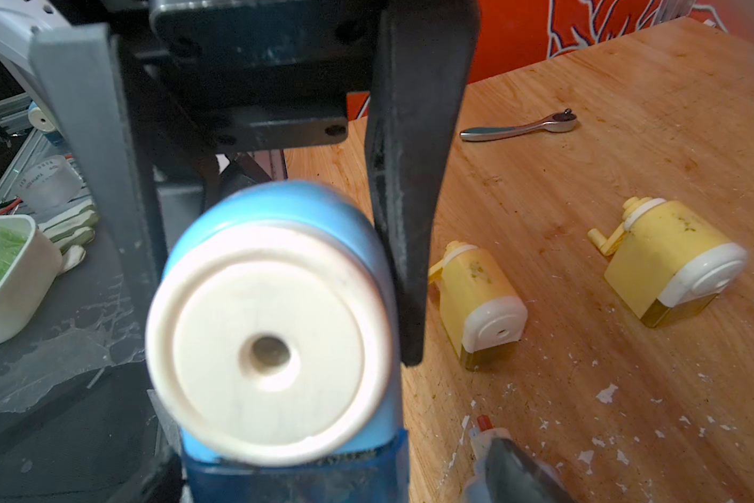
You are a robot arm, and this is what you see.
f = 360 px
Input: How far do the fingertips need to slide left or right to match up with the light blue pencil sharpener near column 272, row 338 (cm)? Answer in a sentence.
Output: In the left-right direction, the light blue pencil sharpener near column 272, row 338 is displaced from the claw by 1.3 centimetres to the left.
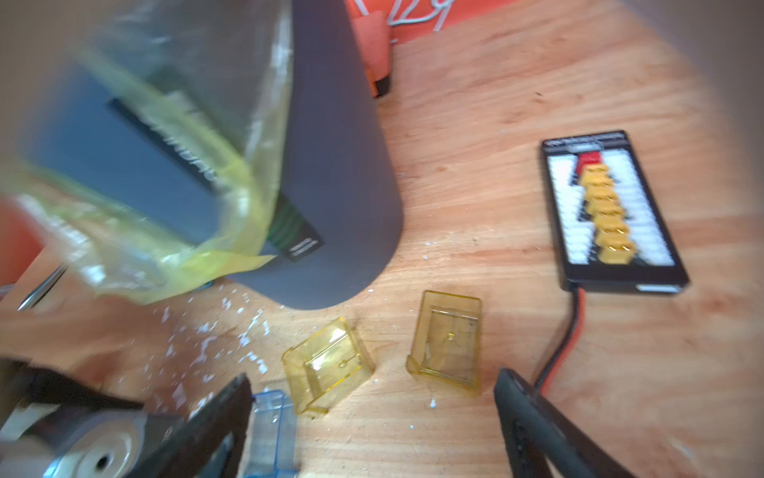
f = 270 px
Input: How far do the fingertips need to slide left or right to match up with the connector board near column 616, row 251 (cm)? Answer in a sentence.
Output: In the left-right direction, the connector board near column 616, row 251 is displaced from the claw by 17.0 centimetres to the right.
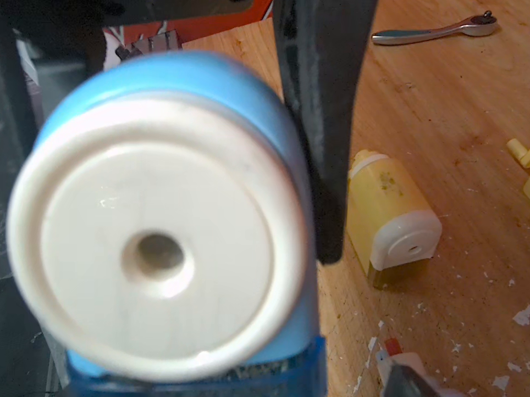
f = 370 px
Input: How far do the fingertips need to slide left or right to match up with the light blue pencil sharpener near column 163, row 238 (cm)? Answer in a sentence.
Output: In the left-right direction, the light blue pencil sharpener near column 163, row 238 is displaced from the claw by 1.4 centimetres to the left.
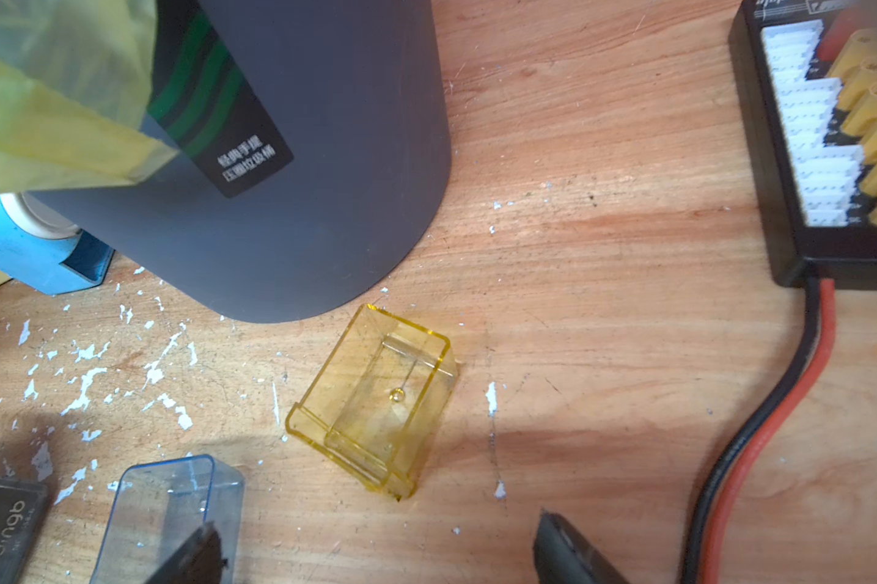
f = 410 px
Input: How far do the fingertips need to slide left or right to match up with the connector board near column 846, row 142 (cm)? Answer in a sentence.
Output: In the left-right direction, the connector board near column 846, row 142 is displaced from the claw by 17.7 centimetres to the right.
